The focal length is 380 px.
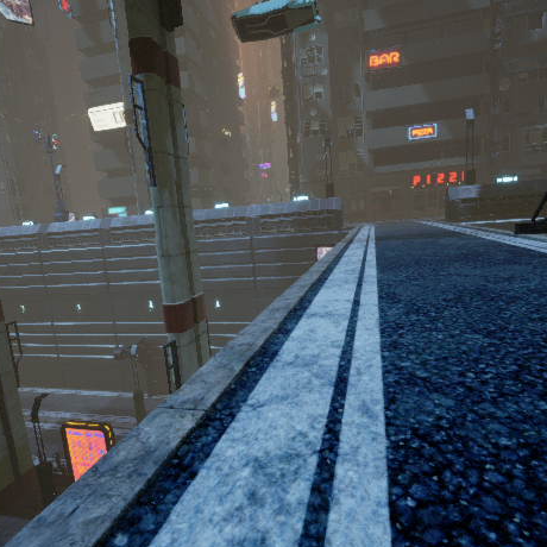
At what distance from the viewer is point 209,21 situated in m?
43.4

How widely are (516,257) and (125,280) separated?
2750 cm

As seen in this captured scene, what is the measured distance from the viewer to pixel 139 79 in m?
12.9

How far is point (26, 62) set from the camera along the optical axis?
169 ft

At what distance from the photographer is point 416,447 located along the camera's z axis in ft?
4.79

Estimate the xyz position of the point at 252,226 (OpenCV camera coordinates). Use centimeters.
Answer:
(-143, -319, 2635)

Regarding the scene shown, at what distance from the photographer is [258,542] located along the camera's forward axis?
3.52 feet

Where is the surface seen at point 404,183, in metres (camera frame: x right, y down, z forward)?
(11.91, -8.08, 34.86)

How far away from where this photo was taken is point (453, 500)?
1181 mm

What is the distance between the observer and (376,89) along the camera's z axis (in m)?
31.9

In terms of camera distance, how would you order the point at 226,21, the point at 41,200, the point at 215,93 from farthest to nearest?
the point at 41,200, the point at 226,21, the point at 215,93

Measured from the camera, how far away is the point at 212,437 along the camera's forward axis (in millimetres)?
1688

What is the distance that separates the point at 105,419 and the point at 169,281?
1820cm

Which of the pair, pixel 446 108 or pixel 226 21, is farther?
pixel 226 21

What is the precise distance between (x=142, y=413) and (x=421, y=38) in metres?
34.7

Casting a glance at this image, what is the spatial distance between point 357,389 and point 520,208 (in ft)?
81.6

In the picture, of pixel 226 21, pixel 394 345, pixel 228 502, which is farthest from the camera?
pixel 226 21

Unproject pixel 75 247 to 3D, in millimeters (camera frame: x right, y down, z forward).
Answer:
(-15738, -1981, 30235)

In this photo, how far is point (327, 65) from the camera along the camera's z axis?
33.6 meters

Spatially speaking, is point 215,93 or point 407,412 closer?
point 407,412

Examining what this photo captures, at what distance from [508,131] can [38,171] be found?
56.7 metres

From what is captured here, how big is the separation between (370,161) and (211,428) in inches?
1435

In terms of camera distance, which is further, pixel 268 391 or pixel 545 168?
pixel 545 168
